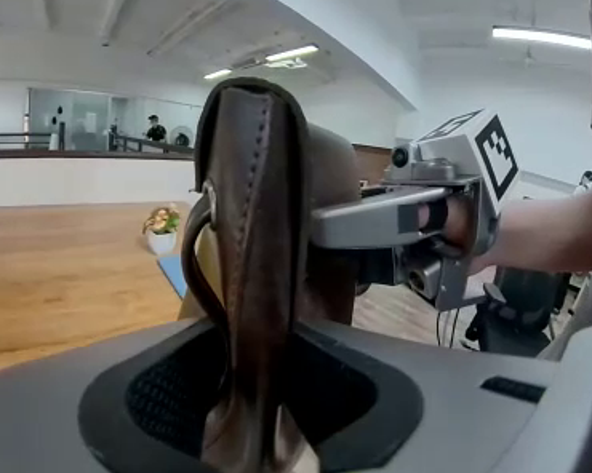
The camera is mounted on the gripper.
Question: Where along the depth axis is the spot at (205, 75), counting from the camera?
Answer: 561 cm, roughly.

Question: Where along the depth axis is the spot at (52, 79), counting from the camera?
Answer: 308 cm, roughly.

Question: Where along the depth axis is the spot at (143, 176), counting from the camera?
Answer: 103 cm, roughly.

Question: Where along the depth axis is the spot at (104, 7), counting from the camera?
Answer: 235 cm, roughly.

